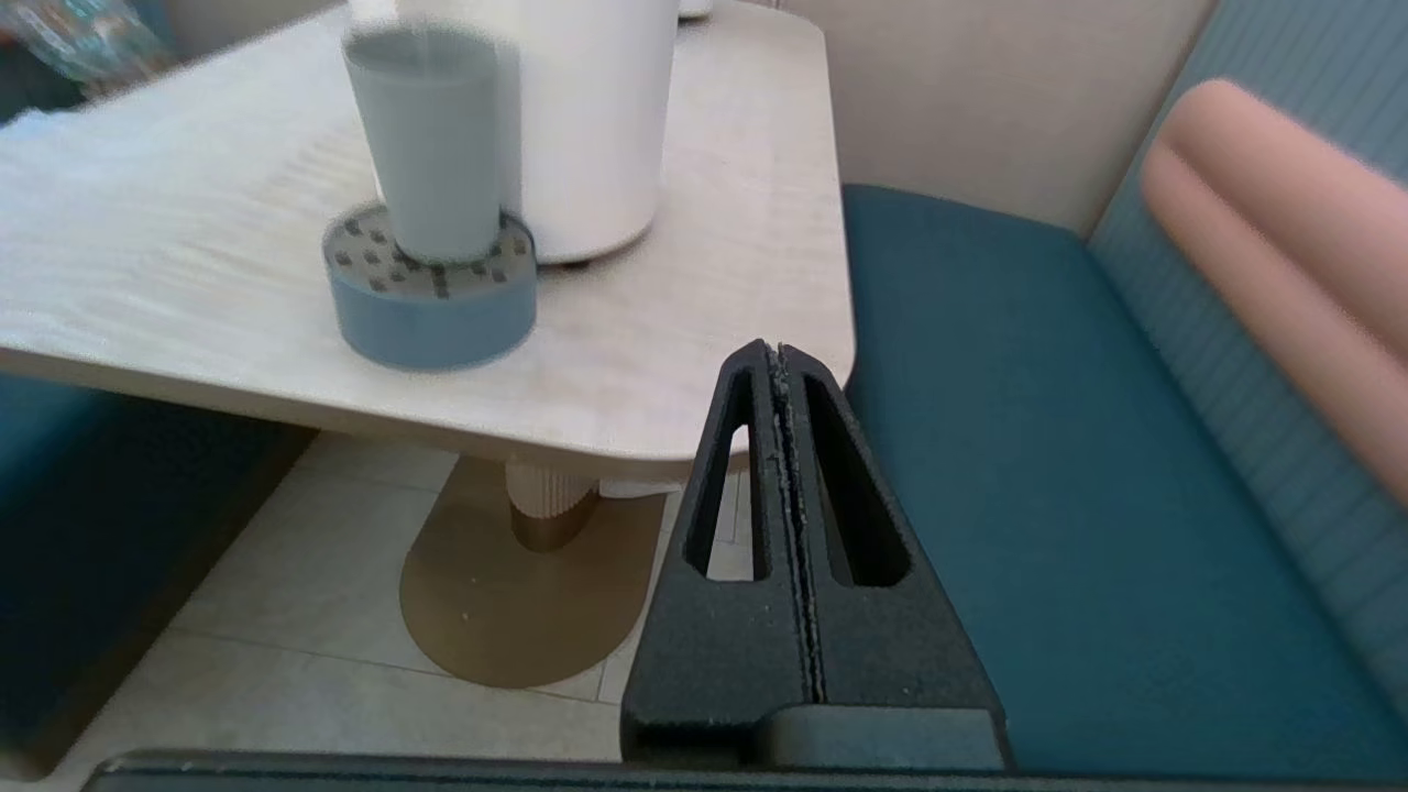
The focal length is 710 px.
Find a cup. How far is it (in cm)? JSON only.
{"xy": [418, 97], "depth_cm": 34.7}
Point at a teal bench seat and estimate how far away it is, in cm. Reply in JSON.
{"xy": [1175, 669], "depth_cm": 70.0}
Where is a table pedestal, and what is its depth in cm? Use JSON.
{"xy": [525, 575], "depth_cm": 119.6}
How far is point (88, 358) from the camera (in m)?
0.38
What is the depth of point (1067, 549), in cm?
79.9
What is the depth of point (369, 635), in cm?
107.4
